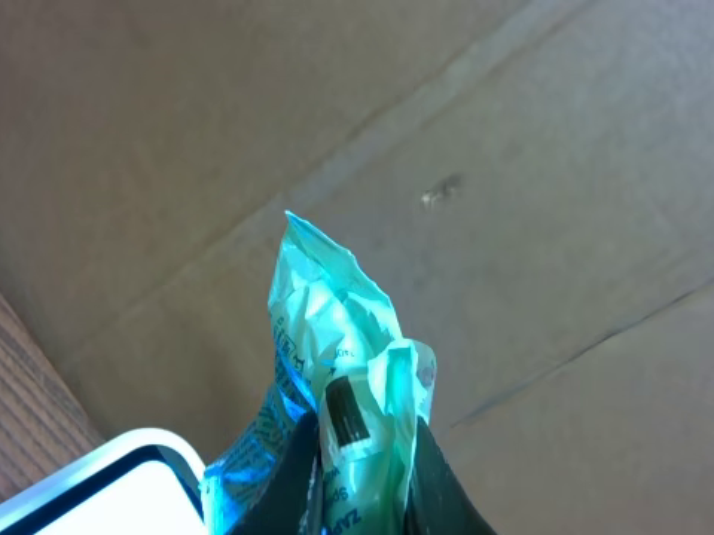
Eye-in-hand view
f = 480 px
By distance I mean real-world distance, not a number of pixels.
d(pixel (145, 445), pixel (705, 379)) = 23.9cm
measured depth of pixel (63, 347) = 28.4cm
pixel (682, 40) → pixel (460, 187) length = 10.7cm
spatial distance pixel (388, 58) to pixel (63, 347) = 24.4cm
